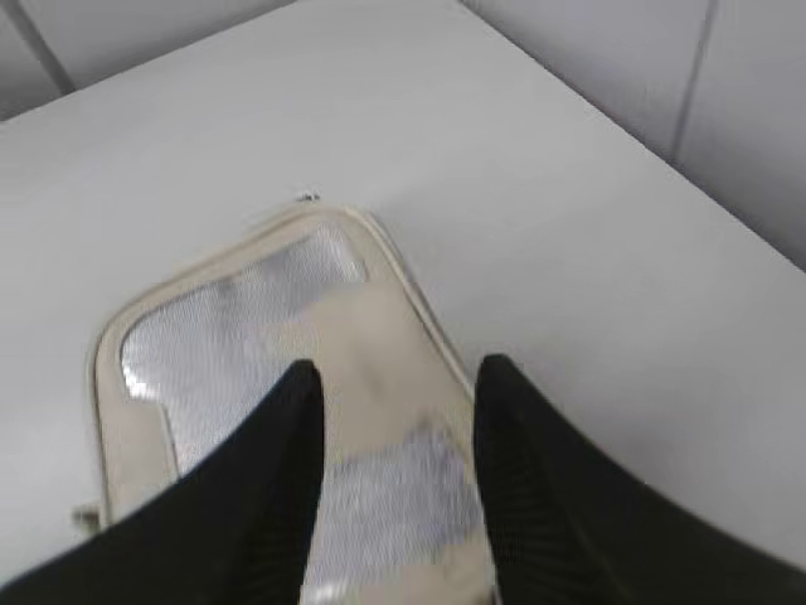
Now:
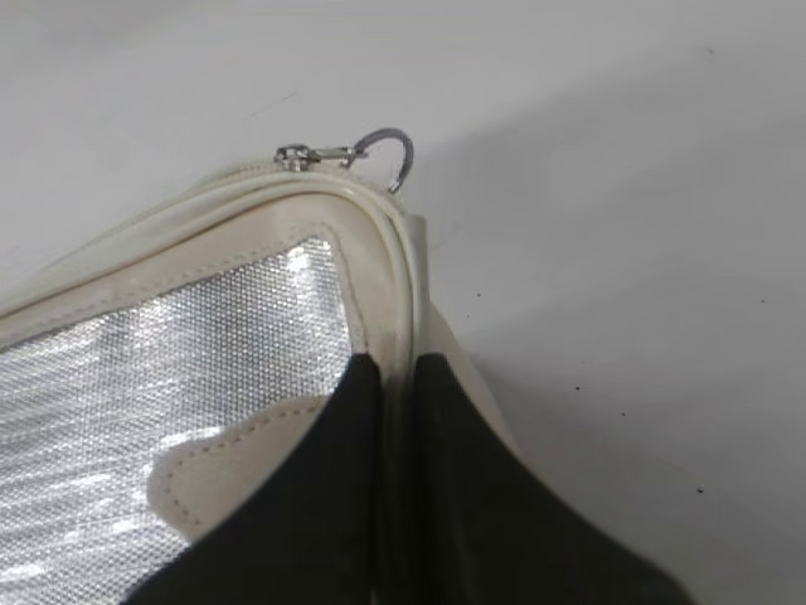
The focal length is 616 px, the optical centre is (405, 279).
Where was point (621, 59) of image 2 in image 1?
[397, 178]
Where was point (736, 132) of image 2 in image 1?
[460, 210]
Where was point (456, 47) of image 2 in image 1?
[298, 178]
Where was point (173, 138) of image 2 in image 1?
[99, 253]
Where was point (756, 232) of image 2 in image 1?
[476, 256]
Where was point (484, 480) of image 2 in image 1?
on the gripper
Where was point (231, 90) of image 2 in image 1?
[139, 217]
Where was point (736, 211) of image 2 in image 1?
[465, 248]
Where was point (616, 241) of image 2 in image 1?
[409, 271]
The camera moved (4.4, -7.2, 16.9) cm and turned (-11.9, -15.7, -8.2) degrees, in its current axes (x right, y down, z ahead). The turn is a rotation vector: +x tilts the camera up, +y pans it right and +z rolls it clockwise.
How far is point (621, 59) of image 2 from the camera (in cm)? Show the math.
In image 1: (397, 178)
Lens distortion: small
With the camera's turn undone = (397, 178) rotated by (11.9, 15.7, 8.2) degrees = (601, 45)
Shift in x = 601 − 621 = -20 px
Pixels from centre = 601 − 405 = 196 px
Depth = (focal length × move right − pixels from centre × move ahead) ÷ shift = (616 × 4.4 − 196 × 16.9) ÷ (-20) = (2710.4 − 3312.4) ÷ (-20) = -602 ÷ (-20) = 30.1 cm
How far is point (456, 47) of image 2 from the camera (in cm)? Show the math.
In image 1: (298, 178)
Lens distortion: small
With the camera's turn undone = (298, 178) rotated by (11.9, 15.7, 8.2) degrees = (493, 38)
Shift in x = 493 − 456 = 37 px
Pixels from centre = 493 − 405 = 88 px
Depth = (focal length × move right − pixels from centre × move ahead) ÷ shift = (616 × 4.4 − 88 × 16.9) ÷ 37 = (2710.4 − 1487.2) ÷ 37 = 1223.2 ÷ 37 = 33.1 cm
